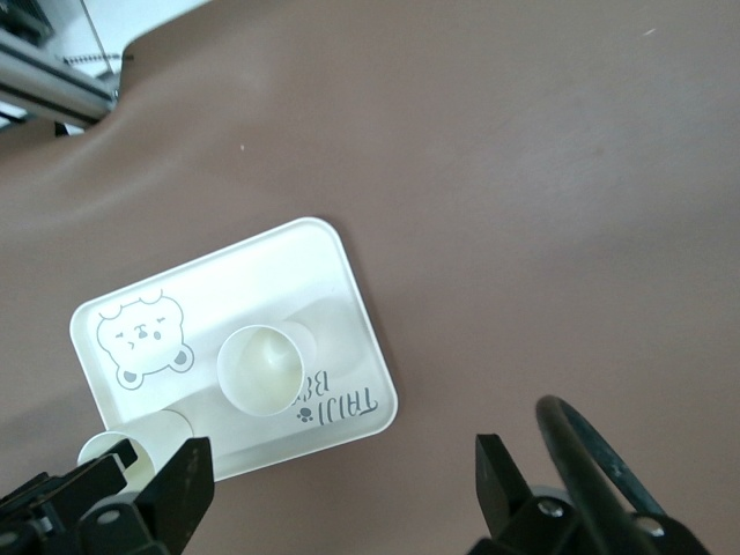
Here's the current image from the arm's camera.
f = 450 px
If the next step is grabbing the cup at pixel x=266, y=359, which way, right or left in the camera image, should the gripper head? left
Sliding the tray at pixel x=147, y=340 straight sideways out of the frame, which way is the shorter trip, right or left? left
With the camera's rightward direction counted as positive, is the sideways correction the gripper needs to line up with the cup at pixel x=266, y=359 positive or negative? negative
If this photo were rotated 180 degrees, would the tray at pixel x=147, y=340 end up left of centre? no
